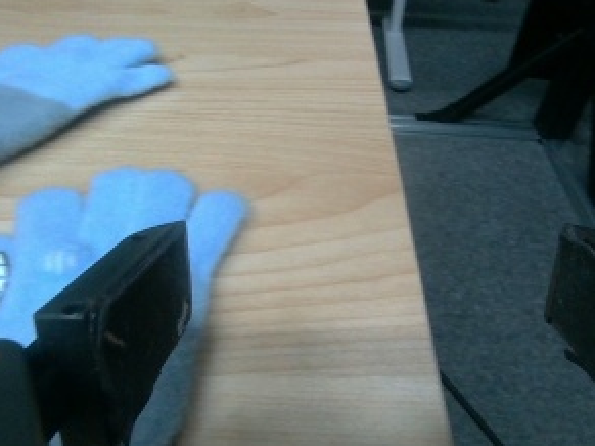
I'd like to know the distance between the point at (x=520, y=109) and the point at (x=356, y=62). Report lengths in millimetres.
1289 millimetres

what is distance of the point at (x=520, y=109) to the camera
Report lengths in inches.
52.3 inches

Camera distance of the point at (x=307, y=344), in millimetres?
130 millimetres

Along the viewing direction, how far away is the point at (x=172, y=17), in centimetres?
28.3 centimetres

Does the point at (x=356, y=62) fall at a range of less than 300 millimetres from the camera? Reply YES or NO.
YES

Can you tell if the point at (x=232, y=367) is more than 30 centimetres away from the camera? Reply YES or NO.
NO

